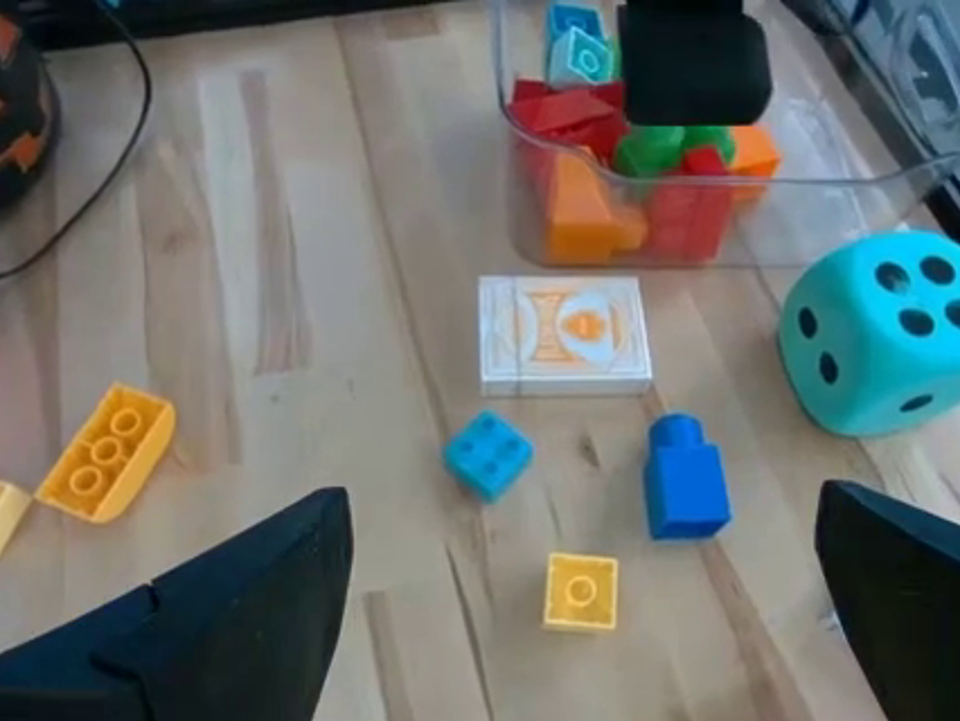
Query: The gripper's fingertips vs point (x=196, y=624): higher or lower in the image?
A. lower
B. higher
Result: B
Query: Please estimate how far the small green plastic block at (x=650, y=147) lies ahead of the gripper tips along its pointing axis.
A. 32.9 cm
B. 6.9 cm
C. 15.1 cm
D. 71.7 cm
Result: A
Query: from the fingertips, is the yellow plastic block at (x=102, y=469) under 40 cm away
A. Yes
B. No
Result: A
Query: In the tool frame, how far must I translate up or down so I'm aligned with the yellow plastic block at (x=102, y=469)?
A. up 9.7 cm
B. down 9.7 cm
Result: B
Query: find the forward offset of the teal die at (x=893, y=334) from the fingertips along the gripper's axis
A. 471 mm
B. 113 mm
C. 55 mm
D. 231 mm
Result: D
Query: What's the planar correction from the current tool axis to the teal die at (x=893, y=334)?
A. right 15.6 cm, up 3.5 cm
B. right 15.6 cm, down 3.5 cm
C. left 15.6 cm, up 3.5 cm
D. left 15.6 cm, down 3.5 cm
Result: B
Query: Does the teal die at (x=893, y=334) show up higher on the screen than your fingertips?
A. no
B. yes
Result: B
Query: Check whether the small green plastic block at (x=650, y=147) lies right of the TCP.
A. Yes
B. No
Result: A
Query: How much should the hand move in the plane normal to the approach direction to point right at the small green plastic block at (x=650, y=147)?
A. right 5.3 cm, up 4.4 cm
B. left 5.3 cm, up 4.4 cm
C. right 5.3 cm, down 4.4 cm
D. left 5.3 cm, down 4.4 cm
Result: A
